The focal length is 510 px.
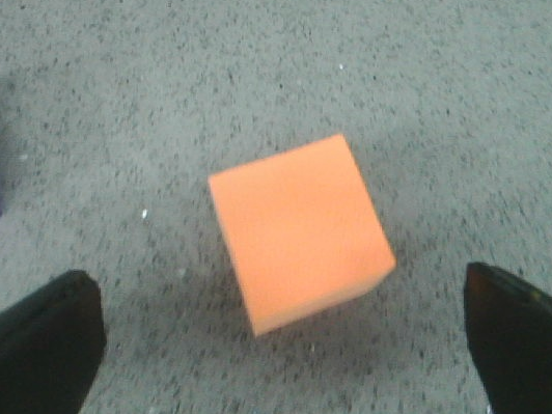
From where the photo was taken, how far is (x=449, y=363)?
0.244m

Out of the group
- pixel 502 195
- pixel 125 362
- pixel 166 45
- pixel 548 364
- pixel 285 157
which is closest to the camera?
pixel 548 364

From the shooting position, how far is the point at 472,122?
285mm

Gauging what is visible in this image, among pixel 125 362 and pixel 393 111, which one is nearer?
pixel 125 362

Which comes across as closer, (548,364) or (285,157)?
(548,364)

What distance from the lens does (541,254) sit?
26.2 cm

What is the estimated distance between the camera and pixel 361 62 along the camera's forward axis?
0.966ft

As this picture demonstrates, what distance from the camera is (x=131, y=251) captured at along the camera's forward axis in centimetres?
25.4

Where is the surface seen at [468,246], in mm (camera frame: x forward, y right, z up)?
(262, 99, -20)

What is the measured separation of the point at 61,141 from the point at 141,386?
0.132m

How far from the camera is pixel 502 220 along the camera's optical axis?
0.267 metres

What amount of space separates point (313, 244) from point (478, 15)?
206mm

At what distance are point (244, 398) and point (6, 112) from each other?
193 mm

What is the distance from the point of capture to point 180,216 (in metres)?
0.261

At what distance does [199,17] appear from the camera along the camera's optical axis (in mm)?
300

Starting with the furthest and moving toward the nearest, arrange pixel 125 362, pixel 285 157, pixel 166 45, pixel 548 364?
pixel 166 45 → pixel 125 362 → pixel 285 157 → pixel 548 364

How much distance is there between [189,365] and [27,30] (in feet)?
0.683

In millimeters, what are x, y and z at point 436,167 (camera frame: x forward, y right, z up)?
(275, 87, 21)

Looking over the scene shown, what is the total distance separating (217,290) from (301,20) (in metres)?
0.167

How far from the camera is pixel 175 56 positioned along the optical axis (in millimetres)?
291

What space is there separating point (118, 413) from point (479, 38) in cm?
28.1

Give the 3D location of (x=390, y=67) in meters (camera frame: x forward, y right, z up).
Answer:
(0.294, 0.067, 0.081)

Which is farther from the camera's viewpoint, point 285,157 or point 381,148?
point 381,148
